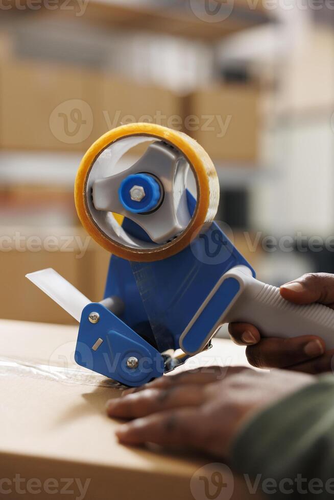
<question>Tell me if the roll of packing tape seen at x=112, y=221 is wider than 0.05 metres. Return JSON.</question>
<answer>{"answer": true}</answer>
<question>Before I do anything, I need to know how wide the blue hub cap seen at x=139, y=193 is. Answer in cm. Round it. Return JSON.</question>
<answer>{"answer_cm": 3}</answer>
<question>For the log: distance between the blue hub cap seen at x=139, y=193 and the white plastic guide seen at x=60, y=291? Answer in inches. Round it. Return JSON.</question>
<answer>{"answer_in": 4}</answer>
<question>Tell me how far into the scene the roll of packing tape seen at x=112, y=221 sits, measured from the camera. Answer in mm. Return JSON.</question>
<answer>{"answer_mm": 579}</answer>
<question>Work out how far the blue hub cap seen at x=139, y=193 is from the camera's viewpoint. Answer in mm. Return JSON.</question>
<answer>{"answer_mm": 547}</answer>
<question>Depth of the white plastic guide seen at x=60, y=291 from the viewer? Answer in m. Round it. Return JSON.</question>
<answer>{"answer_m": 0.57}</answer>
